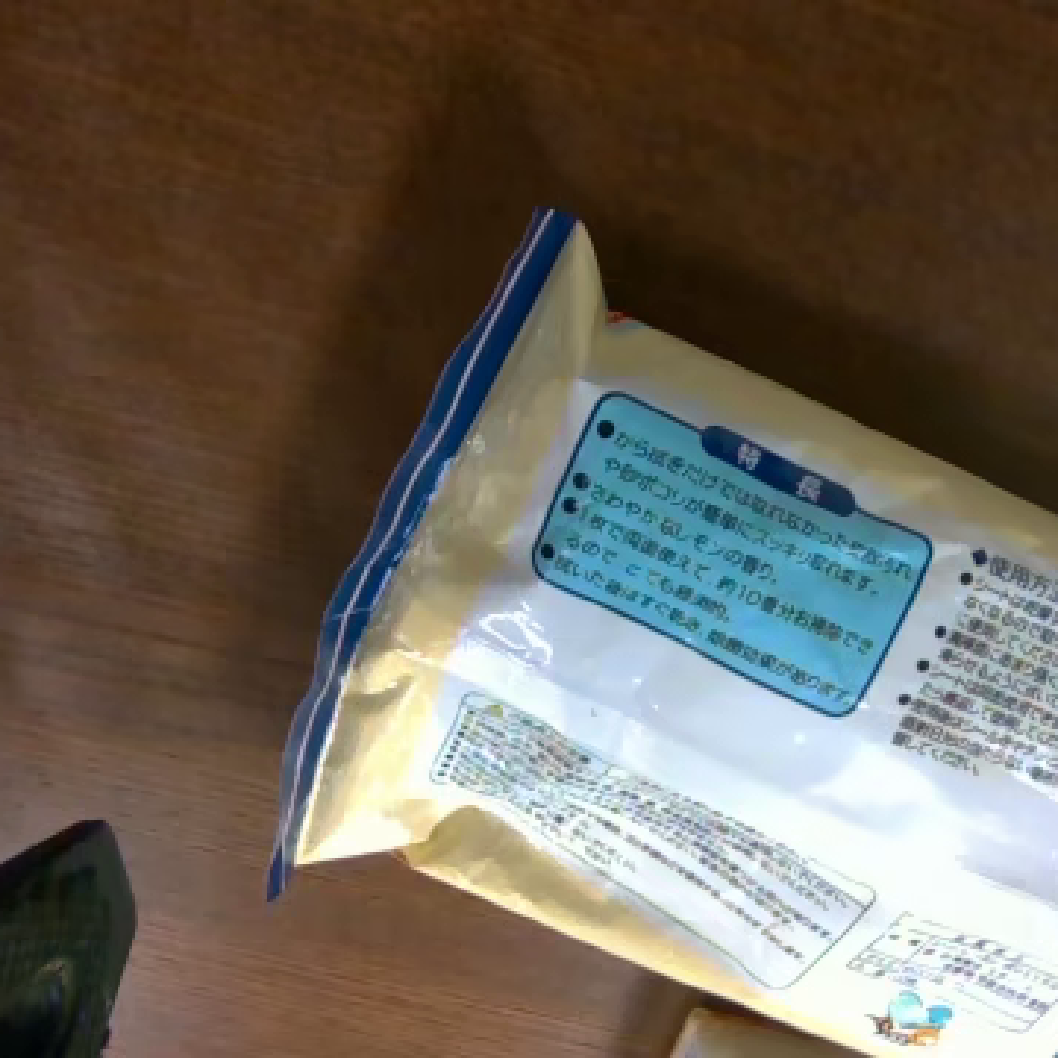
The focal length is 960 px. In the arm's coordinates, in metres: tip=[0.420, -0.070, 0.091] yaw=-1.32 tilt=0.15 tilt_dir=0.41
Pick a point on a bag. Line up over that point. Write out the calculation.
Bag: pixel (742, 689)
Going straight down, the gripper lands at: (609, 613)
Offset right in the picture ≈ 0.022 m
Offset up in the picture ≈ -0.013 m
Picture right, in the arm's axes = (cos(yaw), sin(yaw)) = (cos(-1.32), sin(-1.32)) = (0.248, -0.969)
Picture up, in the arm's axes = (-sin(yaw), cos(yaw)) = (0.969, 0.248)
Move = offset right × picture right + offset up × picture up = 0.022 × (0.248, -0.969) + (-0.013) × (0.969, 0.248) = (-0.007, -0.025) m
Goal = tip + move = (0.420, -0.070) + (-0.007, -0.025) = (0.413, -0.095) m
Length of the move = √((-0.007)² + (-0.025)²) = 0.026 m
Lined up before moving (within 0.02 m)? 0.026 ≥ 0.02, so no
